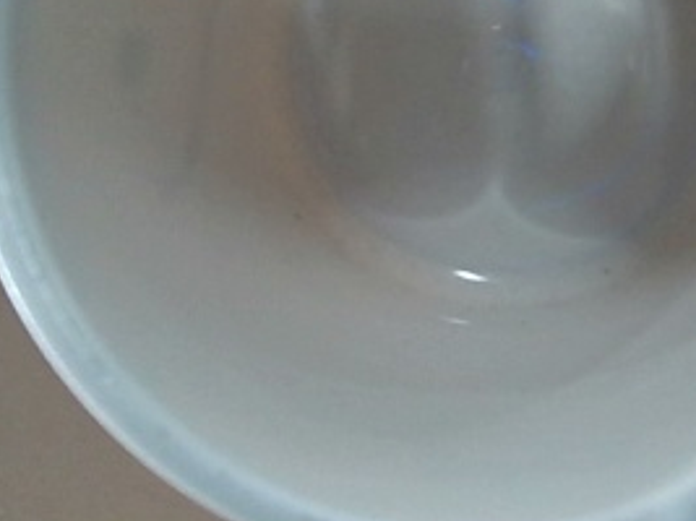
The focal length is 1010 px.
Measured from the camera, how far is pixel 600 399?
0.370 feet

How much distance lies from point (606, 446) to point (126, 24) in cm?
7.6

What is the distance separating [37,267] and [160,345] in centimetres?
1.5

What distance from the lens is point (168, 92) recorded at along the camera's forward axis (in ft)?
0.458

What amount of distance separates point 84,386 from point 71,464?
0.146 m

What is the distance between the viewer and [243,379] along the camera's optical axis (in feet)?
0.385

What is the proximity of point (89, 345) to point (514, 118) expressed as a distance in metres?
0.097

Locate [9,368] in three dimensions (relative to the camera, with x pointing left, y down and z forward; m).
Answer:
(0.073, 0.023, 0.239)

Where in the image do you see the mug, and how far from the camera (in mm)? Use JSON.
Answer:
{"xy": [473, 48], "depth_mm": 176}

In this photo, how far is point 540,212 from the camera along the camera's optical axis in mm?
178

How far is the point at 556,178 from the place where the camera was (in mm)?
177

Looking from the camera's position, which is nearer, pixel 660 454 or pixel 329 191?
pixel 660 454

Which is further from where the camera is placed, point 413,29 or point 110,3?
point 413,29

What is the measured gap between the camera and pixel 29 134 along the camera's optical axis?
10.8 cm

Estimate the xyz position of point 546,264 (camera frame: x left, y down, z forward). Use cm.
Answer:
(-3.5, 0.1, 17.8)

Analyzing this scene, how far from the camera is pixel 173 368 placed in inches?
4.35

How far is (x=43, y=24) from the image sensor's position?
11.0 cm

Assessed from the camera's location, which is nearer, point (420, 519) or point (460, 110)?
point (420, 519)
